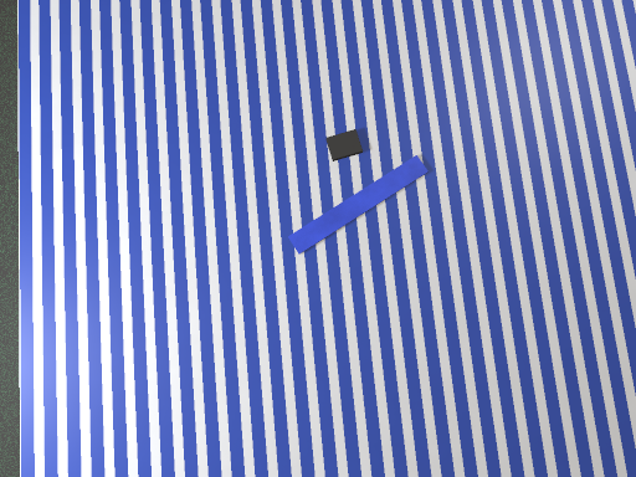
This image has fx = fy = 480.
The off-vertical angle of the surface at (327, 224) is 90°.
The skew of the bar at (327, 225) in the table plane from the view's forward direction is 56°.
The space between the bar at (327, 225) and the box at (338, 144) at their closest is 5 centimetres.
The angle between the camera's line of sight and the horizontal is 82°.
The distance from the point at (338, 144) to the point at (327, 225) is 14 centimetres.
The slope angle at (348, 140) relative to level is 0°.
